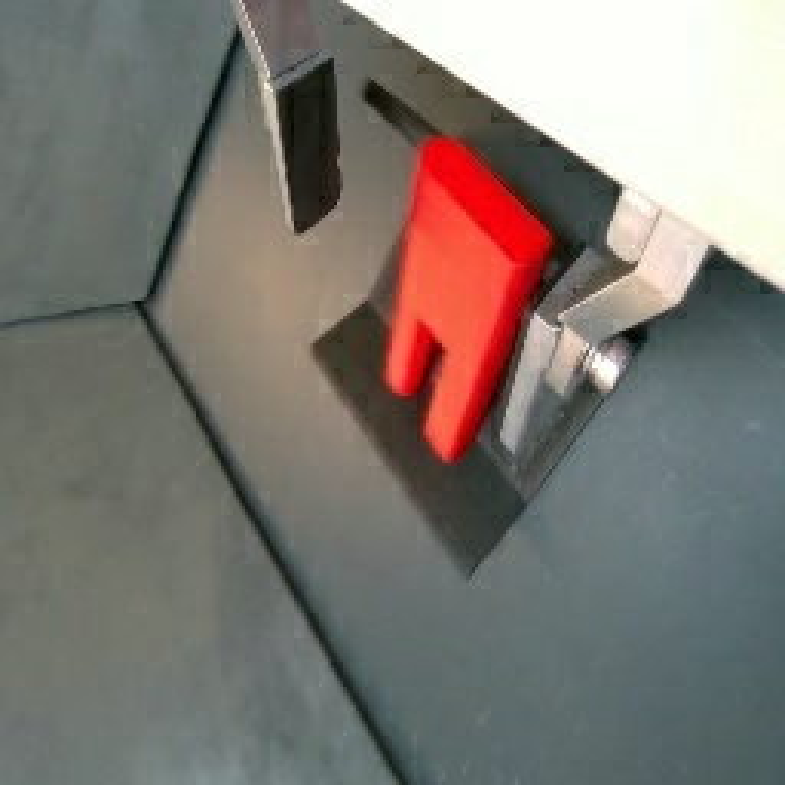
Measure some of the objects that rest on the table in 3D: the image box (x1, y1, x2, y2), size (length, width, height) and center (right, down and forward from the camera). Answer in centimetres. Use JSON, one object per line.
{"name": "red plastic block", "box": [386, 138, 552, 463], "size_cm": [8.9, 5.2, 8.1], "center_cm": [2.8, -2.2, 20.5]}

